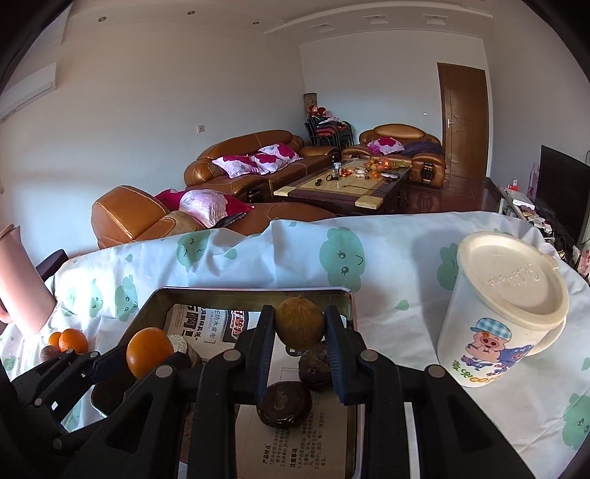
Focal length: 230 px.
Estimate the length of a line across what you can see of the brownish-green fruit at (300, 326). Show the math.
Real size ≈ 3.0 cm
Edges: (295, 296), (305, 352)
Size in pixels = √((305 - 295)² + (352 - 296)²) = 57 px
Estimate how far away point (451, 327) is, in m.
0.132
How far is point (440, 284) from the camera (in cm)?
19.0
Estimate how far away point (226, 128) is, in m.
2.641
